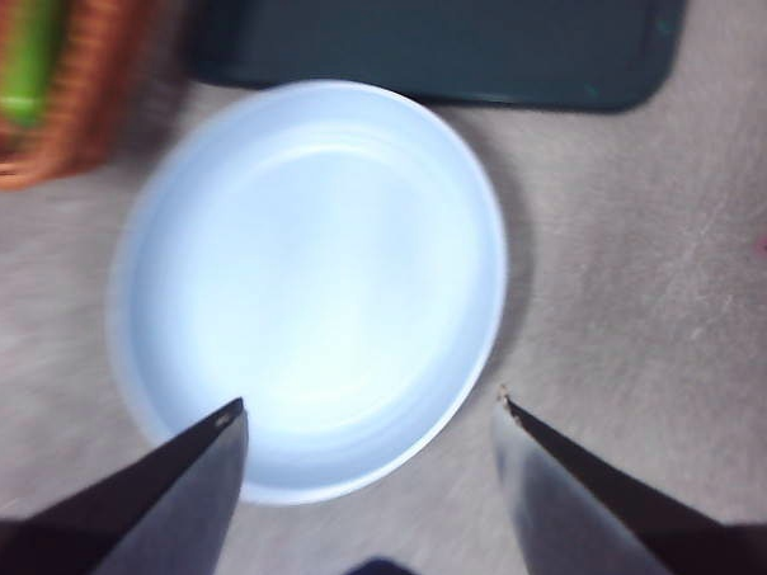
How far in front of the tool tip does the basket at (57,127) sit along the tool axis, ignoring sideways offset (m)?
0.198 m
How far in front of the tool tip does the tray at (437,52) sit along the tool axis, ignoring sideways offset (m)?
0.217 m
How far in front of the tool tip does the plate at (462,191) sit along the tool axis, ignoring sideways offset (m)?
0.161 m
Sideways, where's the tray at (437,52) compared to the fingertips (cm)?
Right by 3.4 cm
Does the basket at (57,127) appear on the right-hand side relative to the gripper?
No
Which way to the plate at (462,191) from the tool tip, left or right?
Right
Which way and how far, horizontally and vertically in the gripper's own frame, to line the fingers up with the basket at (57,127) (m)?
Left by 0.158 m, up by 0.050 m
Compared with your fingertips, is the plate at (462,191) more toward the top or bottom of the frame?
Top
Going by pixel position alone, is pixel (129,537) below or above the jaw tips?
Below
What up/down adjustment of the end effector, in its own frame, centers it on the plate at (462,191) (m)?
Up by 0.025 m
